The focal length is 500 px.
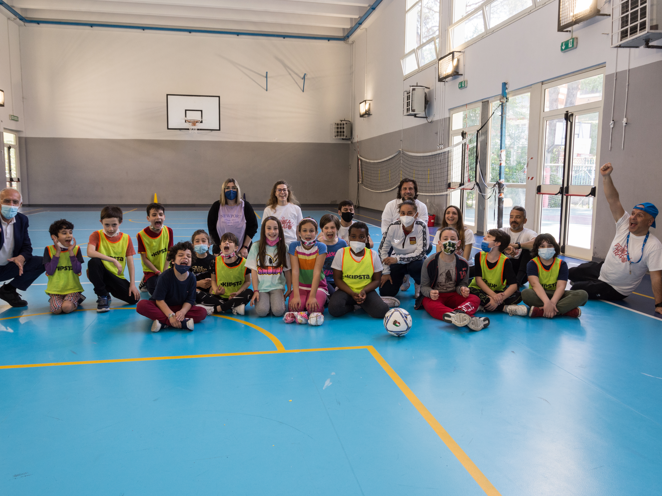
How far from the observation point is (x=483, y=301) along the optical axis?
505 centimetres

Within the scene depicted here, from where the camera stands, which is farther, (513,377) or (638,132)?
(638,132)

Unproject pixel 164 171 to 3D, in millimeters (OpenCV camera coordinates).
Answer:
(-6916, -3156, 20491)

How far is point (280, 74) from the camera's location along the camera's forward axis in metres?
20.7

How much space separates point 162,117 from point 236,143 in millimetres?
3157

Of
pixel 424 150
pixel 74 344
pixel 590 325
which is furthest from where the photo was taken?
pixel 424 150

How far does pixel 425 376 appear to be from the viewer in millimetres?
3401

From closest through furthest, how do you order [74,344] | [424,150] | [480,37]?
[74,344] < [480,37] < [424,150]

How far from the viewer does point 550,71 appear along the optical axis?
345 inches

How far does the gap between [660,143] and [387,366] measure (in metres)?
5.42

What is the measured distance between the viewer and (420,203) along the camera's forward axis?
6.14 m

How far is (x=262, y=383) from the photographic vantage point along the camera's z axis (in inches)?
127

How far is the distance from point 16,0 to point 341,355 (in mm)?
19199

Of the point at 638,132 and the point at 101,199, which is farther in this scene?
the point at 101,199

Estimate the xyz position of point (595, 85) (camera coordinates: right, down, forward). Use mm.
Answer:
(4124, -2542, 7901)

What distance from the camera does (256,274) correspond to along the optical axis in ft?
16.1

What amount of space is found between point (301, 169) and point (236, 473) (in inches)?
781

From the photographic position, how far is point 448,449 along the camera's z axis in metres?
2.49

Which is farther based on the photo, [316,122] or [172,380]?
[316,122]

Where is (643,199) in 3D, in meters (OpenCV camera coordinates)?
(4.24, -0.66, 6.89)

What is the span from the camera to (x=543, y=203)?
9.35 m

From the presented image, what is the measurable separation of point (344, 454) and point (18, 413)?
1852 millimetres

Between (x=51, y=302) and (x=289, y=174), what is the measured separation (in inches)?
670
